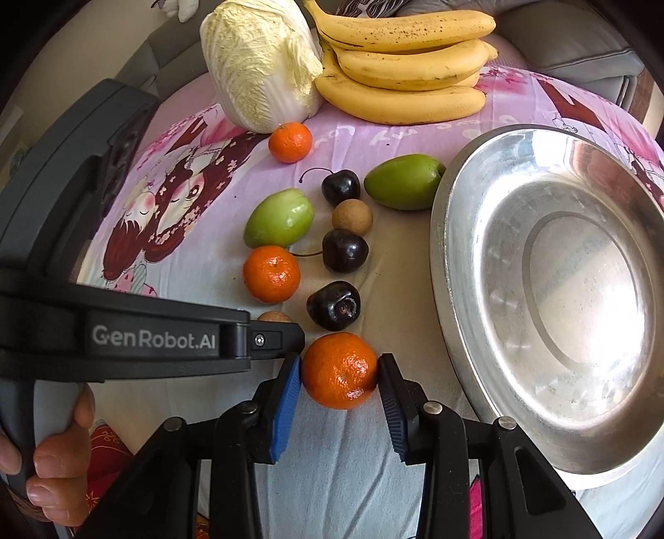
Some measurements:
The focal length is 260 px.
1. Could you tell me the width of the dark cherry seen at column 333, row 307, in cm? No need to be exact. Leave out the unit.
3
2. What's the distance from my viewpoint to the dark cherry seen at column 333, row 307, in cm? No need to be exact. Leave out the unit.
13
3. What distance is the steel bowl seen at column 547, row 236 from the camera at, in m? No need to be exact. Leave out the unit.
0.13
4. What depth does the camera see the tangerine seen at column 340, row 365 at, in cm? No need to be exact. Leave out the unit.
11
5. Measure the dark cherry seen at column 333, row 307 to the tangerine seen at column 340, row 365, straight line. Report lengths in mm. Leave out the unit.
35
